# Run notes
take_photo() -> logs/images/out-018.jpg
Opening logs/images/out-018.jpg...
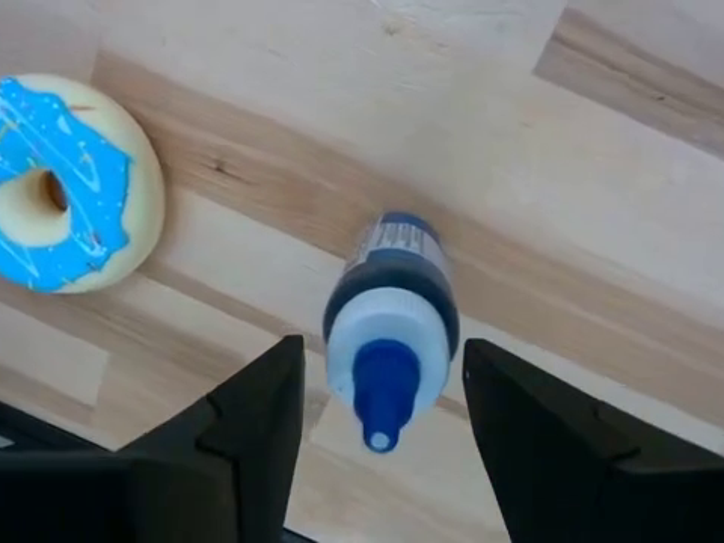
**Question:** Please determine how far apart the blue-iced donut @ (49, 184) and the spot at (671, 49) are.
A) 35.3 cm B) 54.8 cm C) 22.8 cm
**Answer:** C

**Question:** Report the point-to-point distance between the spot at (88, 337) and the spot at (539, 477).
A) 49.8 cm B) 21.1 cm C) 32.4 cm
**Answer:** B

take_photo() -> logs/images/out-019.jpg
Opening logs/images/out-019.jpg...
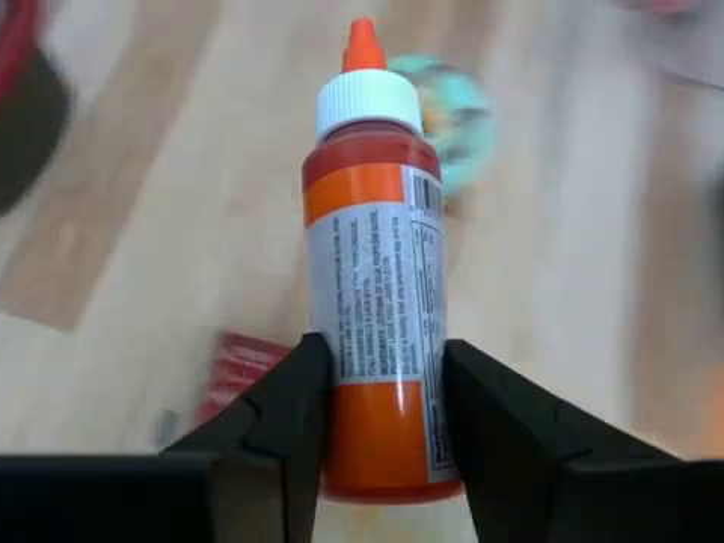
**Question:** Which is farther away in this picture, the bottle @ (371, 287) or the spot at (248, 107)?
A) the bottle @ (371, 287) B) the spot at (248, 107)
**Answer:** B

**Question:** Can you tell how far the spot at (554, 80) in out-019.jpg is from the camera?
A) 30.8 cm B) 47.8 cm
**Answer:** A

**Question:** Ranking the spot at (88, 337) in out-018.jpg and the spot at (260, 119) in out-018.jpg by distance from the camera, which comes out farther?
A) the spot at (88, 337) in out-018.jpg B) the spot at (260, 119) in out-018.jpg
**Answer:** A

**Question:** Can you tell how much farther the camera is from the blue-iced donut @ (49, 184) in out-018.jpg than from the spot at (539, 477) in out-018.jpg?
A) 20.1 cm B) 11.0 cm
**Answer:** B

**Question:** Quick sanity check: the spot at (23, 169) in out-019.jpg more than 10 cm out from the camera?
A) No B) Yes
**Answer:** B

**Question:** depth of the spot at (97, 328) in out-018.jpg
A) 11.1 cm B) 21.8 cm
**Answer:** B

